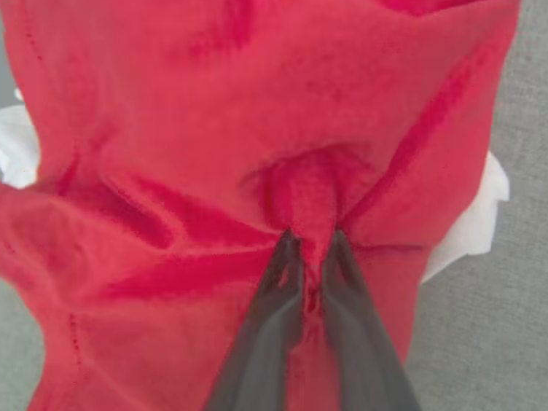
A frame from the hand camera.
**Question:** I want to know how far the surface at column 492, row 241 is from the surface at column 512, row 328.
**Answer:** about 3.2 centimeters

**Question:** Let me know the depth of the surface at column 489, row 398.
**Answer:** about 11.4 centimeters

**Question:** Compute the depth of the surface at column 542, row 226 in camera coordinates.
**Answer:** about 11.5 centimeters

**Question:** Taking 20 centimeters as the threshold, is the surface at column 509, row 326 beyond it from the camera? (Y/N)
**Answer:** N

